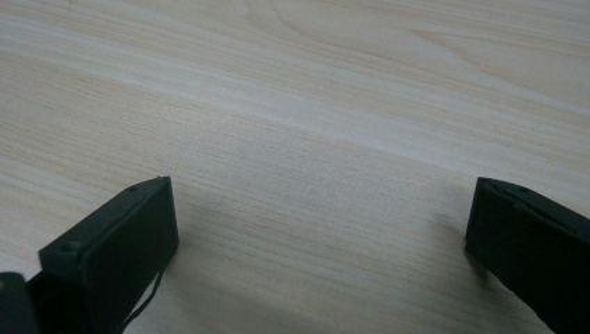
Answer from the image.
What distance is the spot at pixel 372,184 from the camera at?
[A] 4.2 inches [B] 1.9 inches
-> A
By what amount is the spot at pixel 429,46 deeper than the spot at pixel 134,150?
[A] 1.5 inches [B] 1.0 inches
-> B
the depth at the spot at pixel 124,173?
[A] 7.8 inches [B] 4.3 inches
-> B
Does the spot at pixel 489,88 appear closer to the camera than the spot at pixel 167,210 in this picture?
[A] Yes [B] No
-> B
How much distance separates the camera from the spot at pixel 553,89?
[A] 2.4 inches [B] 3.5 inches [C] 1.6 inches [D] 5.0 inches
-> D
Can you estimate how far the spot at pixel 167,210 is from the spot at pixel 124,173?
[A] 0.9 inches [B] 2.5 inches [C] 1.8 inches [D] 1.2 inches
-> C
